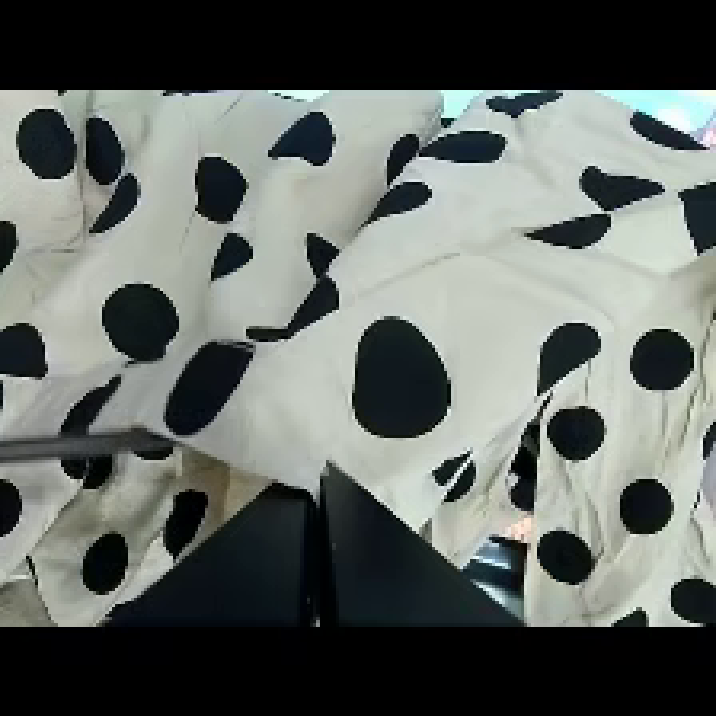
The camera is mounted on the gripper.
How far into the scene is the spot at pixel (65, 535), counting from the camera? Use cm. About 39.1 cm
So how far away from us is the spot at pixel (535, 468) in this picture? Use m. About 0.374 m
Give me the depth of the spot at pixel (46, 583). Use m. About 0.388 m
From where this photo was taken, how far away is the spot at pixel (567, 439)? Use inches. About 14.2 in
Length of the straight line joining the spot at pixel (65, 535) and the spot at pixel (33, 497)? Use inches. About 1.2 in
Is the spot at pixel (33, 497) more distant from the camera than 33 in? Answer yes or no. No
